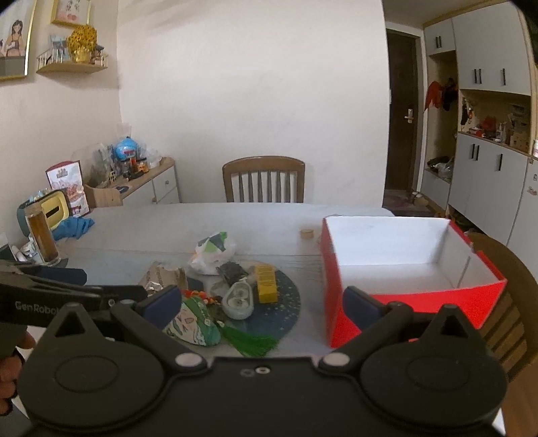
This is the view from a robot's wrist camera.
Operator: Want the blue cloth at pixel x=73, y=226 farther from the image centre? Push it from which side, left or right?
A: right
B: left
Robot: A: right
Operator: Would the red box at pixel x=417, y=261 be cut away before the middle if you cropped the photo bit by bit from its left side?
A: no
B: yes
Robot: A: no
